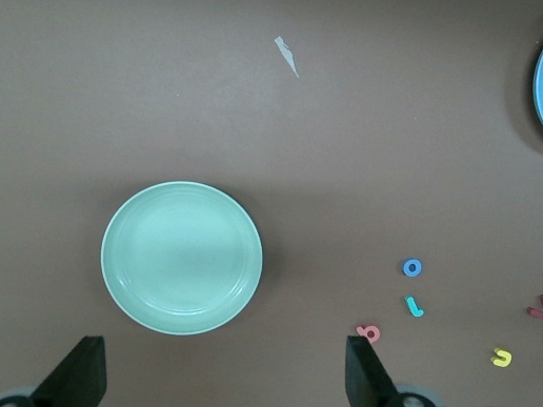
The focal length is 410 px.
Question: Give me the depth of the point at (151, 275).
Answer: 524 millimeters.

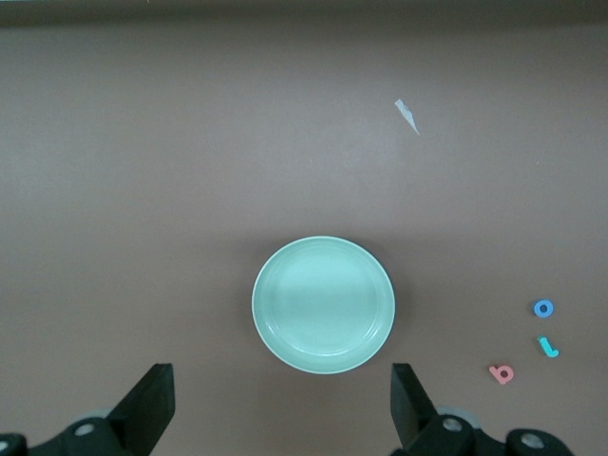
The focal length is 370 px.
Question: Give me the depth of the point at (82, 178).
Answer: 546 millimeters.

